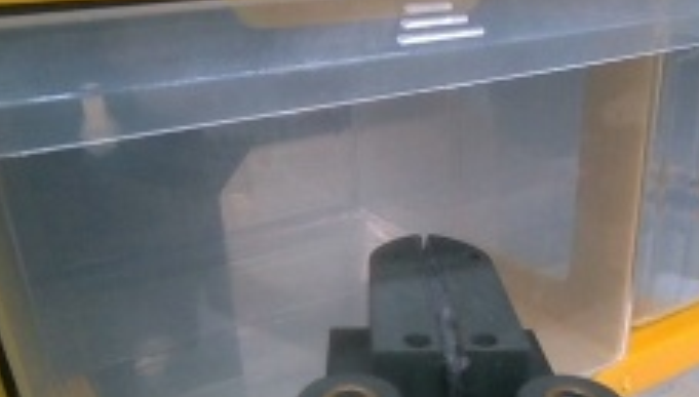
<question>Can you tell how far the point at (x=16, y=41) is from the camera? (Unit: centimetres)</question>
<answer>6.9 cm</answer>
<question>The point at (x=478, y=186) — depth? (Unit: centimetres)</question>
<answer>13.9 cm</answer>
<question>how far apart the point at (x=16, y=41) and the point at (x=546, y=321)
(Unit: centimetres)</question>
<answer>12.8 cm</answer>
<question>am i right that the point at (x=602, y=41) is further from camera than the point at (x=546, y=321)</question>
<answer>no</answer>
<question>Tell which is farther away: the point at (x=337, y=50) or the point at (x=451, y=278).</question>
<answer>the point at (x=451, y=278)</answer>
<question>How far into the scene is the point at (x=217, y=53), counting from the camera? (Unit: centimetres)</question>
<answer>7.6 cm</answer>
